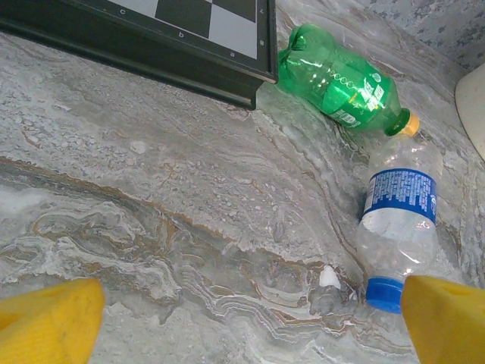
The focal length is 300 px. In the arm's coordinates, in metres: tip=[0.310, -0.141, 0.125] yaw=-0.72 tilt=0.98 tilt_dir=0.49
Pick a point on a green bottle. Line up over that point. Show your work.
Green bottle: at (337, 80)
Spot straight below the gripper: (167, 308)
Error right in the image: about 0.113 m
Error up in the image: about 0.185 m
Image right, in the arm's axes = (cos(yaw), sin(yaw)) = (cos(-0.72), sin(-0.72)) = (0.752, -0.659)
Image up, in the arm's axes = (-sin(yaw), cos(yaw)) = (0.659, 0.752)
Move = error right * image right + error up * image up = 0.113 * (0.752, -0.659) + 0.185 * (0.659, 0.752) = (0.207, 0.065) m
Goal = tip + move = (0.310, -0.141) + (0.207, 0.065) = (0.517, -0.076) m
Length of the move = sqrt(0.207^2 + 0.065^2) = 0.217 m
Lined up before the move (within 0.02 m)? 0.217 >= 0.02, so no
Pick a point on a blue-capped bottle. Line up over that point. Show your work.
Blue-capped bottle: at (400, 212)
Spot straight below the gripper: (167, 308)
Error right in the image: about 0.162 m
Error up in the image: about 0.072 m
Image right, in the arm's axes = (cos(yaw), sin(yaw)) = (cos(-0.72), sin(-0.72)) = (0.752, -0.659)
Image up, in the arm's axes = (-sin(yaw), cos(yaw)) = (0.659, 0.752)
Move = error right * image right + error up * image up = 0.162 * (0.752, -0.659) + 0.072 * (0.659, 0.752) = (0.169, -0.053) m
Goal = tip + move = (0.310, -0.141) + (0.169, -0.053) = (0.479, -0.194) m
Length of the move = sqrt(0.169^2 + (-0.053)^2) = 0.177 m
Lined up before the move (within 0.02 m)? 0.177 >= 0.02, so no
